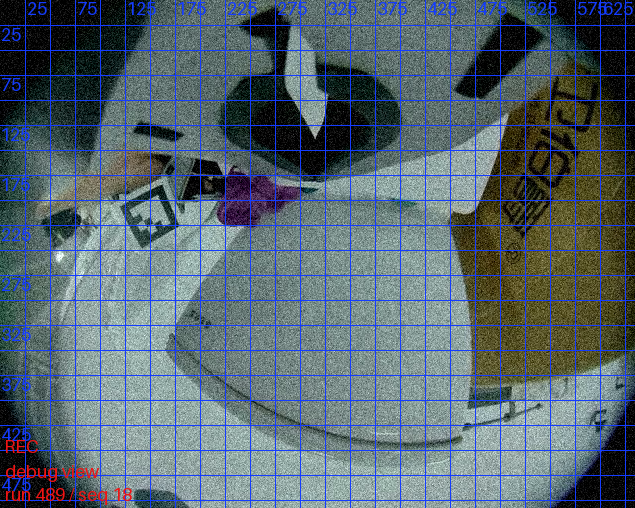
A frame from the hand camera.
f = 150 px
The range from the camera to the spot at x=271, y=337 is 0.13 m.
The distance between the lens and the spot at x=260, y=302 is 0.15 m.
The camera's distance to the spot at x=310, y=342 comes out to 0.12 m.
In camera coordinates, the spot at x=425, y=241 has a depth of 0.18 m.
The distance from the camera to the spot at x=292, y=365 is 0.11 m.
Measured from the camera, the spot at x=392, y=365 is 0.10 m away.
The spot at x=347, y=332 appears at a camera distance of 0.13 m.
